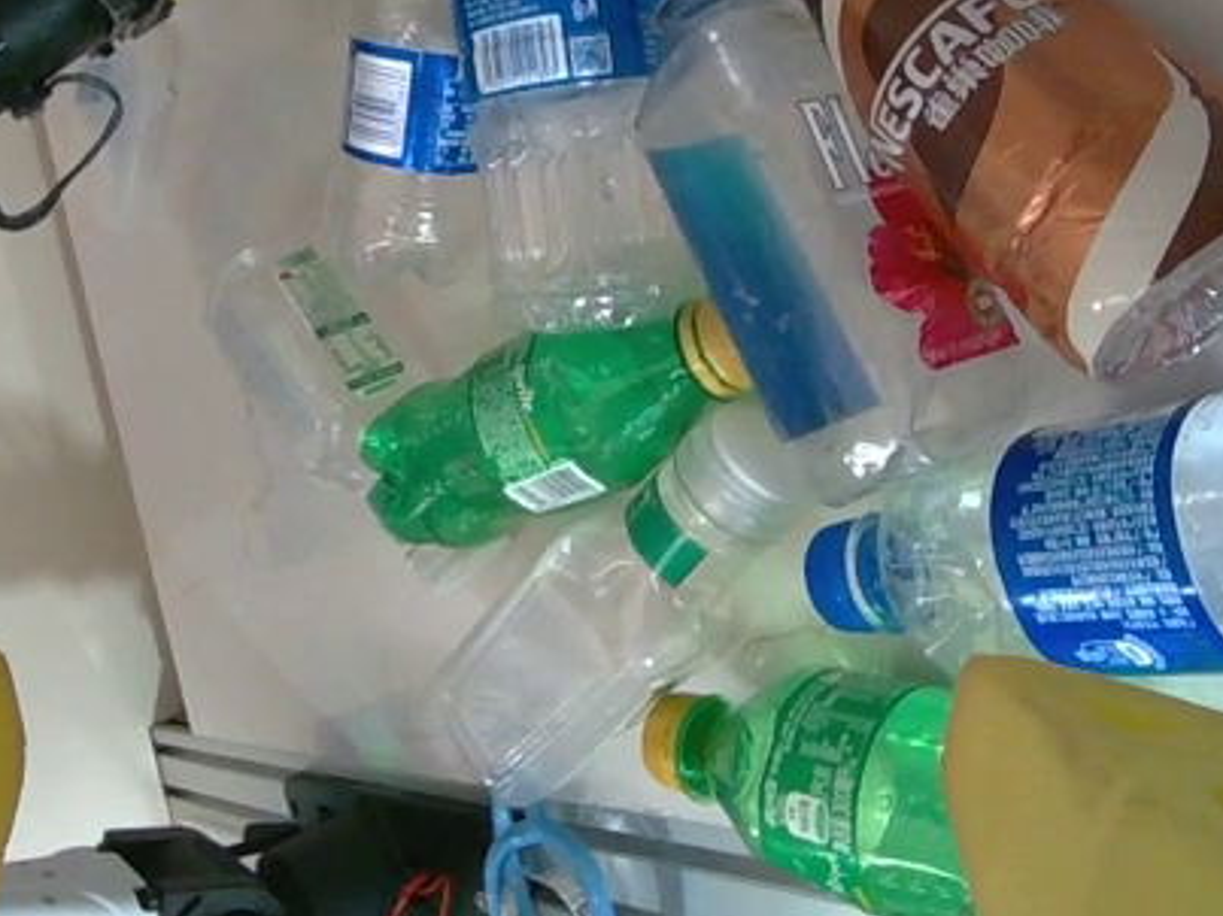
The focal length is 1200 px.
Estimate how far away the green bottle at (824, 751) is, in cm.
30.3
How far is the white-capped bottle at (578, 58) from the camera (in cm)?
35.5
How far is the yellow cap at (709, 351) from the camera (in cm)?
36.0
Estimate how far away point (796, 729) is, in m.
0.32
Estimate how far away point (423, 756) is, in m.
0.56
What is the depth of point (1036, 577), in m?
0.25
